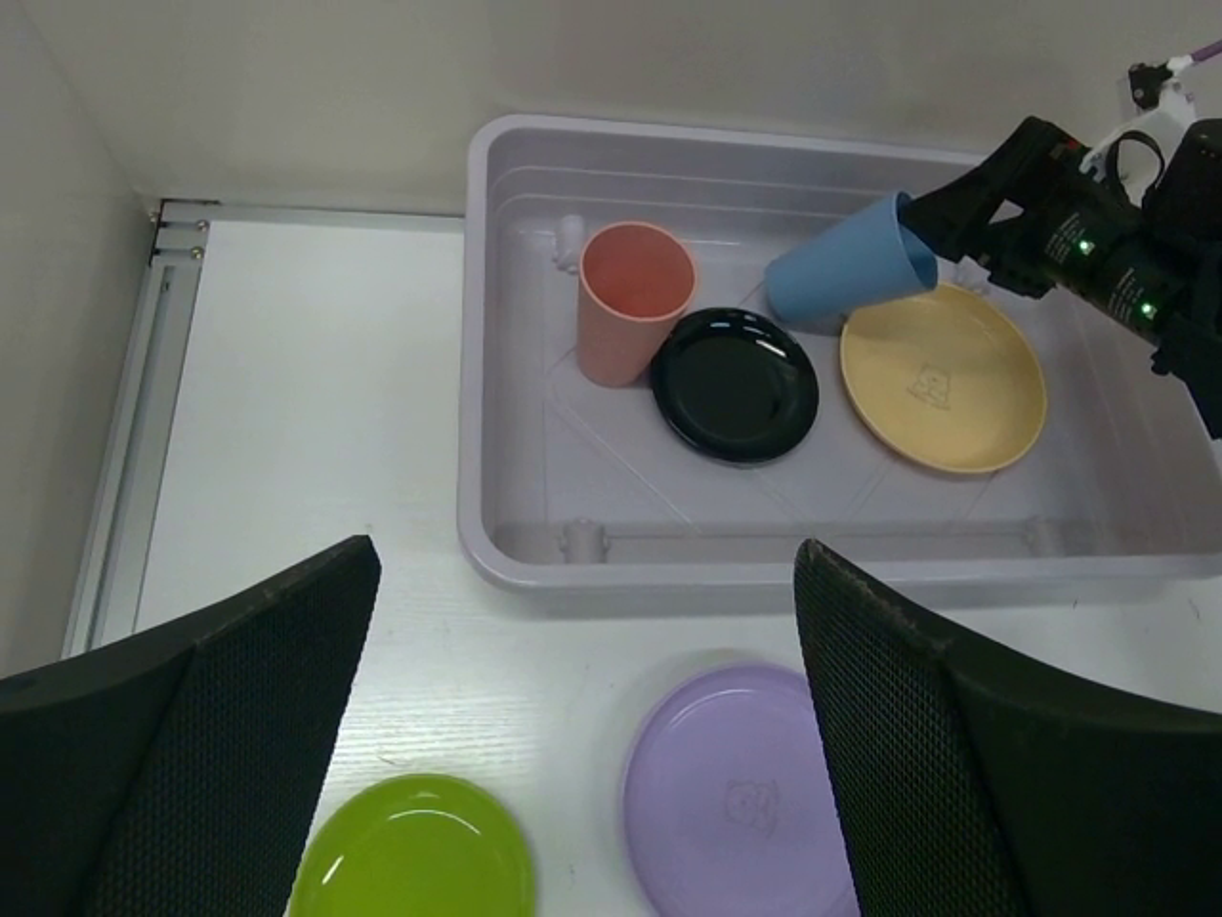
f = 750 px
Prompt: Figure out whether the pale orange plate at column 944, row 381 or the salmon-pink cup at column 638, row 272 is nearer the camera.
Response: the salmon-pink cup

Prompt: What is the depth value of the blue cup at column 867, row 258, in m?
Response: 0.604 m

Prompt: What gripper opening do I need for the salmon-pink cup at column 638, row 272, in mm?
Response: 81 mm

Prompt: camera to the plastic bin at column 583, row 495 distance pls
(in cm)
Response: 60.7 cm

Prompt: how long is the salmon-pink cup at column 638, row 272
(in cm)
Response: 12.5 cm

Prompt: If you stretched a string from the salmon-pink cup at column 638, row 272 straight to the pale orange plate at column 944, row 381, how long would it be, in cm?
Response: 32.0 cm

